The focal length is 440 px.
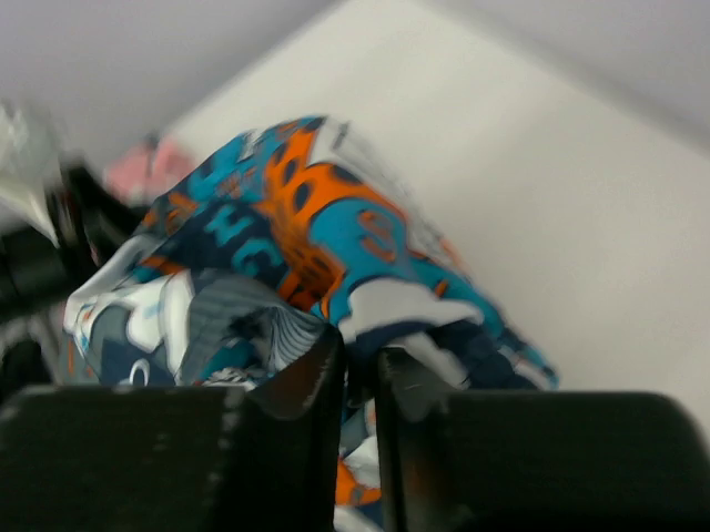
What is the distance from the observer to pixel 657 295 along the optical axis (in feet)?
1.434

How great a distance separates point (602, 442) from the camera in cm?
3.2

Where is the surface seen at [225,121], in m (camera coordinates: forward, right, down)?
(0.666, -0.198, -0.223)

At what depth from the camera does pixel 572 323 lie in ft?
1.441

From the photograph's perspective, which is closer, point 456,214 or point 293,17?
point 456,214

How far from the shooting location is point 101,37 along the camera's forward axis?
0.569 metres

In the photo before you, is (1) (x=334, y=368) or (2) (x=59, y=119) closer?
(1) (x=334, y=368)

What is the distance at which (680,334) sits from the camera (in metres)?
0.418

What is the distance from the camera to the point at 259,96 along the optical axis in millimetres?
675

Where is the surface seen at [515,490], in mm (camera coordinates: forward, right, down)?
(30, 11, 16)

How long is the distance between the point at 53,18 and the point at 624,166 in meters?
0.712

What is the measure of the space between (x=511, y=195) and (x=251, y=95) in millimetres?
428

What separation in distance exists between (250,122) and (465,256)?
0.386m

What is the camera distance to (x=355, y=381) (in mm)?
115

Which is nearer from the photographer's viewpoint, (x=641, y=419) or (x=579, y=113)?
(x=641, y=419)

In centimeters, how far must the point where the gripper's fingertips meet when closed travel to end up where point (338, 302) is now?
2.8

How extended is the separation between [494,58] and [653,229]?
1.073ft

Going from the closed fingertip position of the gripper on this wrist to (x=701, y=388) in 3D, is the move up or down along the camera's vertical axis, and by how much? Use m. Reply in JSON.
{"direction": "down", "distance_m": 0.099}

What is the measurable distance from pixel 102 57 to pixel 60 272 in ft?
1.408

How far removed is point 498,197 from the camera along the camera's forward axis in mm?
518

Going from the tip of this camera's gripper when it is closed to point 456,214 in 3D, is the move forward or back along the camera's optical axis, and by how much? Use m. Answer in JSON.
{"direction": "forward", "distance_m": 0.371}

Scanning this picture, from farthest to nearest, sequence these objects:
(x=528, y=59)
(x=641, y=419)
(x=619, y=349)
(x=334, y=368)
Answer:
(x=528, y=59), (x=619, y=349), (x=334, y=368), (x=641, y=419)

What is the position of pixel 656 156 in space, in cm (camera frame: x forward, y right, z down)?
(50.2, 35.9, -12.9)

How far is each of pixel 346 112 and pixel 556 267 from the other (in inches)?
14.12

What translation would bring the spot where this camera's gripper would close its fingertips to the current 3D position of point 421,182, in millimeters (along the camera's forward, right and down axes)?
(400, 86, -123)

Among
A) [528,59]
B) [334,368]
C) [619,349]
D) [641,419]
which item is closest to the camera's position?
[641,419]

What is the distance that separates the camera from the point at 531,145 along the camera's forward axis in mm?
541
